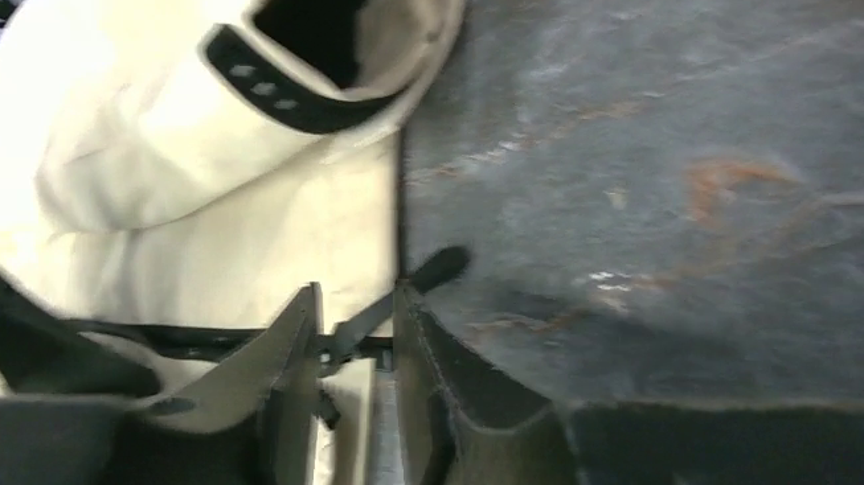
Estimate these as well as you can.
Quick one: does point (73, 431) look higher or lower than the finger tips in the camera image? Point (73, 431) is lower in the camera image.
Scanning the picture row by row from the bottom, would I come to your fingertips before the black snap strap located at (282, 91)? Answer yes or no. Yes.
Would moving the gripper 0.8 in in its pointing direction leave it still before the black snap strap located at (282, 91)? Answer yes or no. Yes.
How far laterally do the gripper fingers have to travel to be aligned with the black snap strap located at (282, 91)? 0.7 in to the left, approximately.
